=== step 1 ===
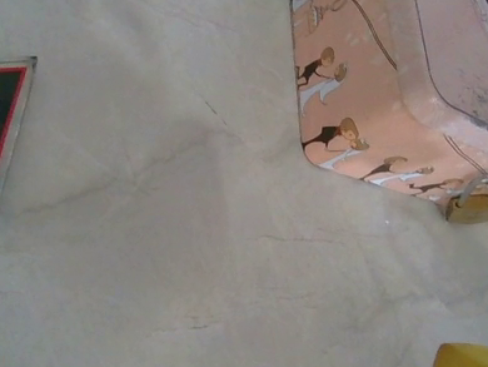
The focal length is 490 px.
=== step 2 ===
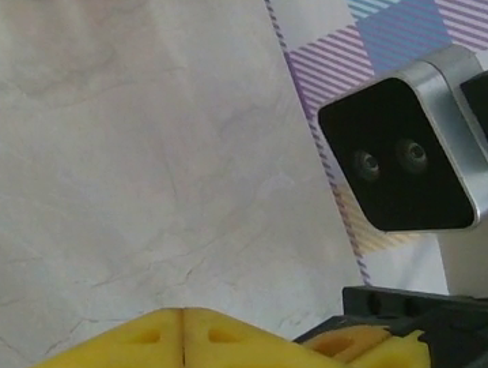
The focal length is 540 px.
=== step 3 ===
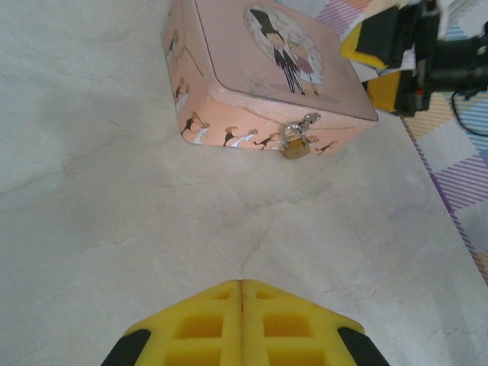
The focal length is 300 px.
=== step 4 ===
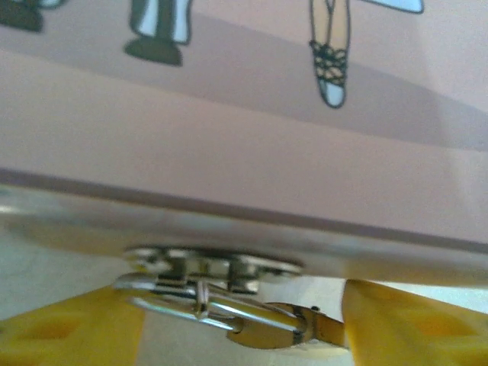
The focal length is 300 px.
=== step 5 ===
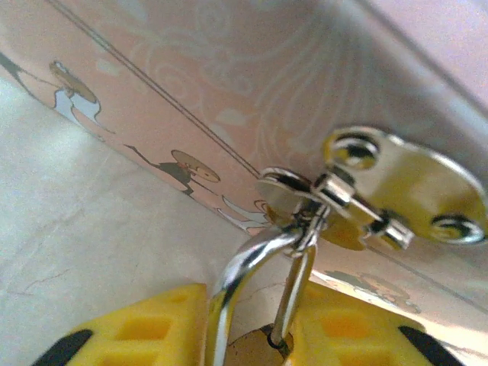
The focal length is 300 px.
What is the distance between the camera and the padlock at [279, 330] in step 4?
Estimated at 0.083 m.
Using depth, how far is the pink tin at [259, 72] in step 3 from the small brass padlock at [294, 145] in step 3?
About 0.106 m, straight-line.
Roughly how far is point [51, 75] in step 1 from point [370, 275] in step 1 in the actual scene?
Around 0.215 m.
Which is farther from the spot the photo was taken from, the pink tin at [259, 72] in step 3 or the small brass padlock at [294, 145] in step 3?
Looks like the small brass padlock.
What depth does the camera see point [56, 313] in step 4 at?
0.071 m, roughly.
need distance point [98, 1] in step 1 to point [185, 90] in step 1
I'd say 0.063 m.
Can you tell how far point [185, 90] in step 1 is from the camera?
0.260 m from the camera.
